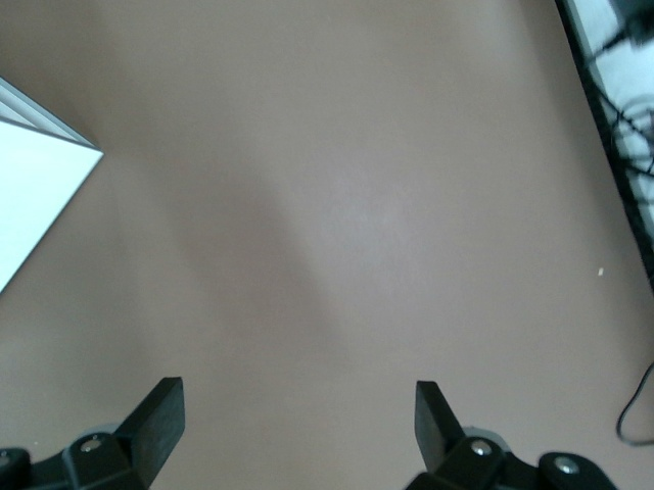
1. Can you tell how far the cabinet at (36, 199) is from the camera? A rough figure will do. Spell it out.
forty-four centimetres
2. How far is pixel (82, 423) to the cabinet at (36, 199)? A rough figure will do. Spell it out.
thirty-one centimetres
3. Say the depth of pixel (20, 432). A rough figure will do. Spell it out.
fifty-three centimetres
